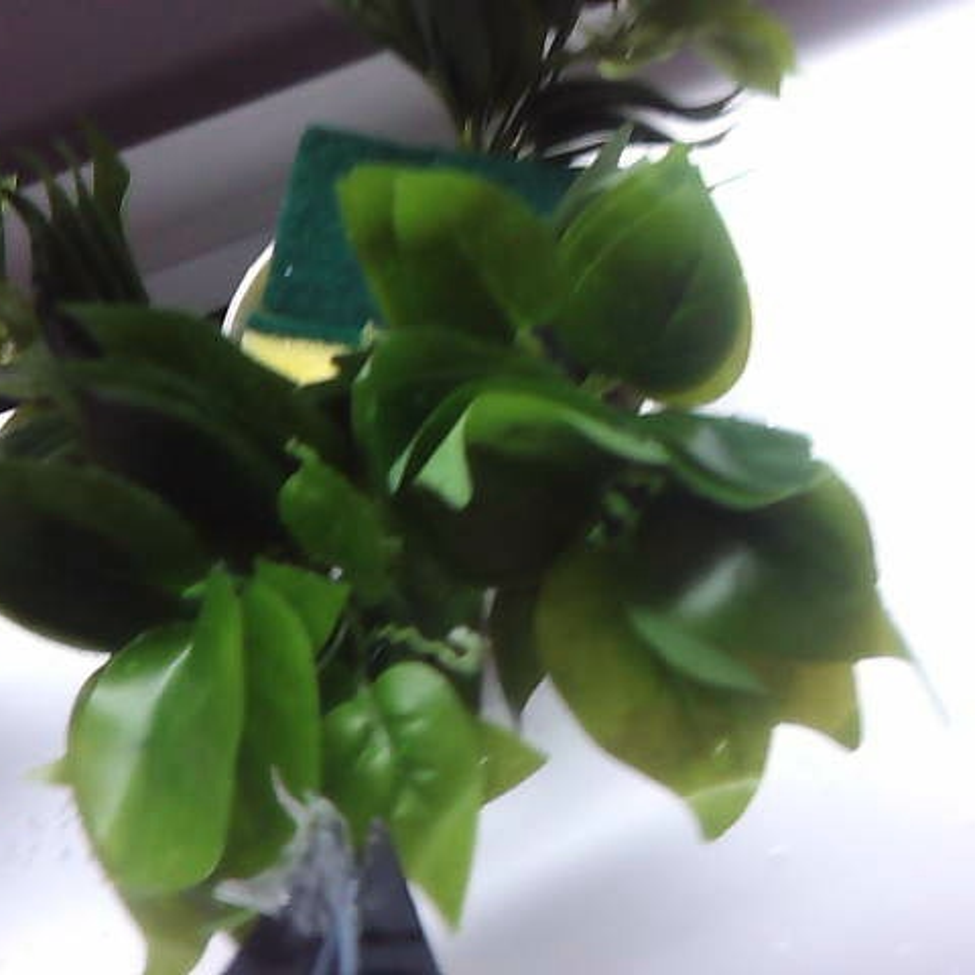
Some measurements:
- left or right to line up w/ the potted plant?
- right
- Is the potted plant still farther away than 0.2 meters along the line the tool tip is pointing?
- no
